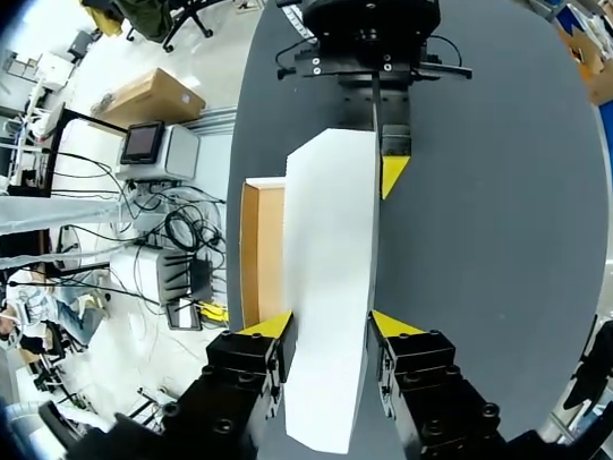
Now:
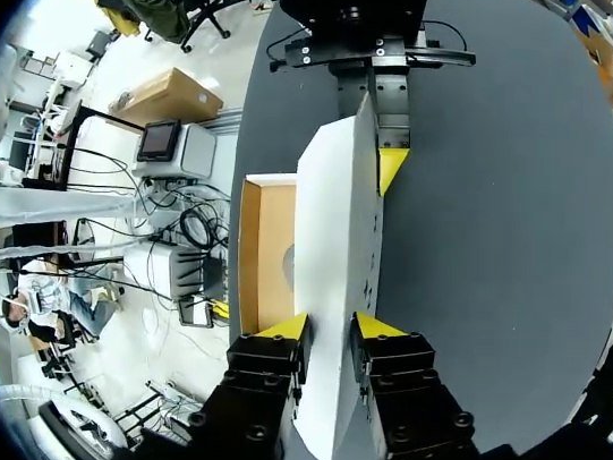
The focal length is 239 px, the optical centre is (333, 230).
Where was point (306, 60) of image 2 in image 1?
[316, 71]
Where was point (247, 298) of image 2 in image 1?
[249, 299]
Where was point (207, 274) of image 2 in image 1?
[194, 277]
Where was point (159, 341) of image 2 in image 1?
[147, 347]
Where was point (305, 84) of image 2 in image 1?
[299, 88]
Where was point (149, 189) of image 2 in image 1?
[133, 193]
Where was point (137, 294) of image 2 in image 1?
[124, 299]
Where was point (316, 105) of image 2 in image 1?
[310, 109]
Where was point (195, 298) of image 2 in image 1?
[182, 301]
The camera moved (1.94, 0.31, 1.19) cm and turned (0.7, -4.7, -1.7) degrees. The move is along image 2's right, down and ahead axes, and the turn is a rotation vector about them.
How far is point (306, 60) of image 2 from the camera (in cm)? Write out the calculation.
Match in image 1: (316, 71)
Lens distortion: too large to triangulate
Estimated depth ~ 12.0 cm
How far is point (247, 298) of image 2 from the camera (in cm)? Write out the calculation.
Match in image 1: (249, 299)
Lens distortion: too large to triangulate
Estimated depth ~ 26.2 cm
